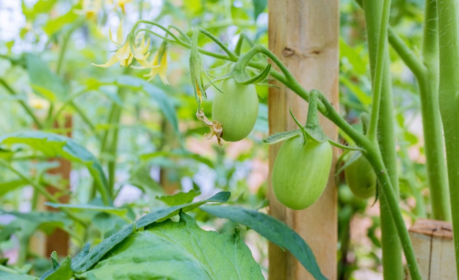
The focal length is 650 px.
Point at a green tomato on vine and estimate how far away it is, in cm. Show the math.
Position in the image: (235, 109)
Endpoints: (233, 78), (235, 141)
Size in the image = sqrt((235 - 233)^2 + (141 - 78)^2) = 63 px
Actual size ≈ 4.8 cm
Distance = focal length * actual size / size in the image = 650 * 4.8 / 63 = 49.5 cm
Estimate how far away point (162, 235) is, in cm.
45.7
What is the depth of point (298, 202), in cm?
47.6
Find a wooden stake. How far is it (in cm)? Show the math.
Position in the image: (59, 233)
Endpoints: (48, 257), (68, 115)
Size in the image = sqrt((68 - 48)^2 + (257 - 115)^2) = 143 px
Actual size ≈ 26.2 cm
Distance = focal length * actual size / size in the image = 650 * 26.2 / 143 = 119.1 cm
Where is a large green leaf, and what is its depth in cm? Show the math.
Position in the image: (140, 223)
Endpoints: (71, 263), (228, 191)
Size in the image = sqrt((228 - 71)^2 + (263 - 191)^2) = 173 px
Actual size ≈ 12.2 cm
Distance = focal length * actual size / size in the image = 650 * 12.2 / 173 = 45.8 cm
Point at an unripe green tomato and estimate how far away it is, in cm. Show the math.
Position in the image: (300, 172)
Endpoints: (288, 207), (311, 141)
Size in the image = sqrt((311 - 288)^2 + (207 - 141)^2) = 70 px
Actual size ≈ 5.1 cm
Distance = focal length * actual size / size in the image = 650 * 5.1 / 70 = 47.4 cm
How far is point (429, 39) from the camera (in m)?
0.600
